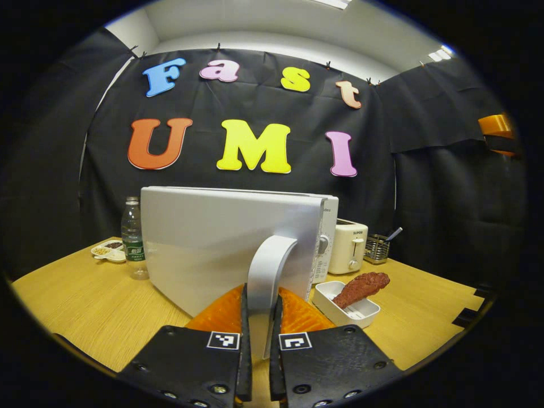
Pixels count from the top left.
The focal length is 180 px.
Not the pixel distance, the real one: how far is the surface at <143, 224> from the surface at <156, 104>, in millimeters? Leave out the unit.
791
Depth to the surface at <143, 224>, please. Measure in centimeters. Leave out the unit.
24.0
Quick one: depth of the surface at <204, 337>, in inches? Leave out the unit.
2.3
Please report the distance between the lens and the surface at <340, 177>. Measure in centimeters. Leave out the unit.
85.3
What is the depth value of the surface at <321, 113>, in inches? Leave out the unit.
33.3
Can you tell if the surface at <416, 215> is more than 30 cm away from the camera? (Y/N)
Y
